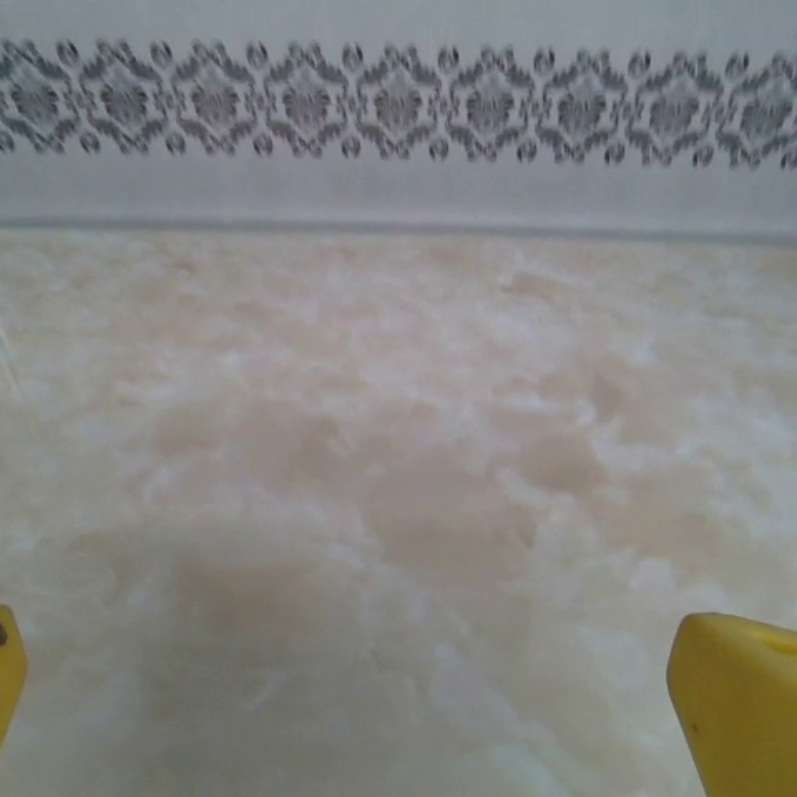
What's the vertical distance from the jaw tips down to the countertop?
About 13.2 cm.

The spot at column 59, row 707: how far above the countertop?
About 0.0 cm.

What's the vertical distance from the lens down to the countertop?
About 22.1 cm.

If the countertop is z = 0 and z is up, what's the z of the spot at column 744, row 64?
About 10.1 cm.

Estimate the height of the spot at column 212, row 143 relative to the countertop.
About 4.8 cm.

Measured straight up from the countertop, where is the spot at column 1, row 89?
About 8.2 cm.

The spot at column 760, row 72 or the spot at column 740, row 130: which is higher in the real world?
The spot at column 760, row 72.

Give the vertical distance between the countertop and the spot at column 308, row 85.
About 8.5 cm.

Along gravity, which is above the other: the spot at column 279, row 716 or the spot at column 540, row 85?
The spot at column 540, row 85.

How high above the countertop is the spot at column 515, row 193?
About 1.5 cm.

